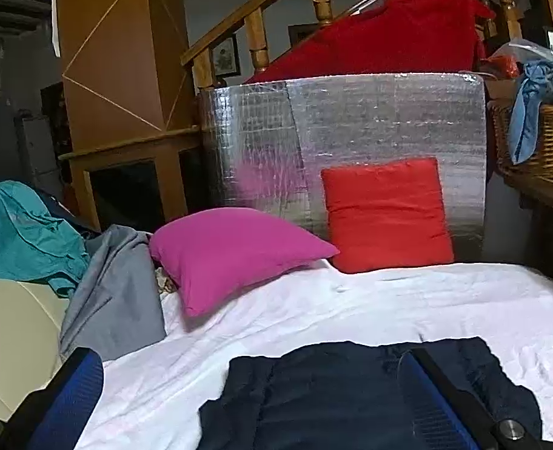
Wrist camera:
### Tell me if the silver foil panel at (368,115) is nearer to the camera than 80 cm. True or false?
False

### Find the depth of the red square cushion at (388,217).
111 cm

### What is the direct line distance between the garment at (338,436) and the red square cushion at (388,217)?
77 cm

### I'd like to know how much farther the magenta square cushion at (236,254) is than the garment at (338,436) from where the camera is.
35 cm

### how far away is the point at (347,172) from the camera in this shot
120 cm

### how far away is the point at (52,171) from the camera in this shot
397 cm

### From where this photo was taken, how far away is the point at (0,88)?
367 cm

